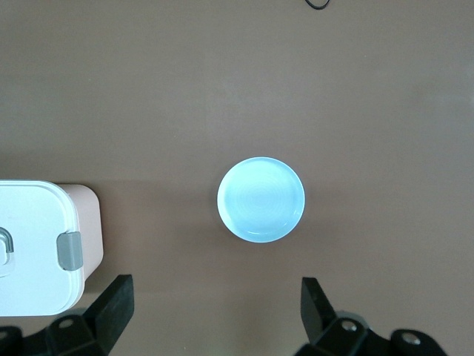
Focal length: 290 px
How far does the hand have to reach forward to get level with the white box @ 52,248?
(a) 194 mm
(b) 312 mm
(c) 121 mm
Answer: b
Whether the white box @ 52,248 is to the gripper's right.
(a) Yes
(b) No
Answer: b
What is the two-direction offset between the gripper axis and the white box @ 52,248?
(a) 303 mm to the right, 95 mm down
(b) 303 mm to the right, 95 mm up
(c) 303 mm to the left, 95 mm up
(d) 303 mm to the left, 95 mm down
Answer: d
